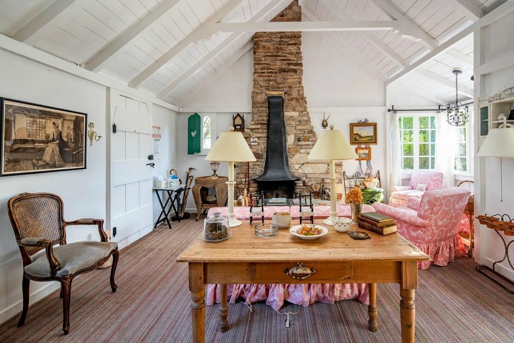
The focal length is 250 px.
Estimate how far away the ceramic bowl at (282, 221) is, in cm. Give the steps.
Endpoints: (271, 219), (291, 219)
True size: about 13.8 cm
Apparent size = 291 - 271 = 20 px
Distance from the camera = focal length * true size / apparent size = 250 * 13.8 / 20 = 172.5 cm
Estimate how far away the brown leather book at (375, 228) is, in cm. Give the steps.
Endpoints: (358, 225), (397, 230)
True size: about 25.3 cm
Apparent size = sqrt((397 - 358)^2 + (230 - 225)^2) = 39 px
Distance from the camera = focal length * true size / apparent size = 250 * 25.3 / 39 = 162.2 cm
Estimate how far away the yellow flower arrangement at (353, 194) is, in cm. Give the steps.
Endpoints: (356, 186), (356, 204)
True size: about 13.2 cm
Apparent size = 204 - 186 = 18 px
Distance from the camera = focal length * true size / apparent size = 250 * 13.2 / 18 = 183.3 cm
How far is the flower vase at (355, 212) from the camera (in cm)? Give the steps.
Endpoints: (356, 203), (355, 224)
True size: about 15.1 cm
Apparent size = sqrt((356 - 355)^2 + (224 - 203)^2) = 21 px
Distance from the camera = focal length * true size / apparent size = 250 * 15.1 / 21 = 179.8 cm
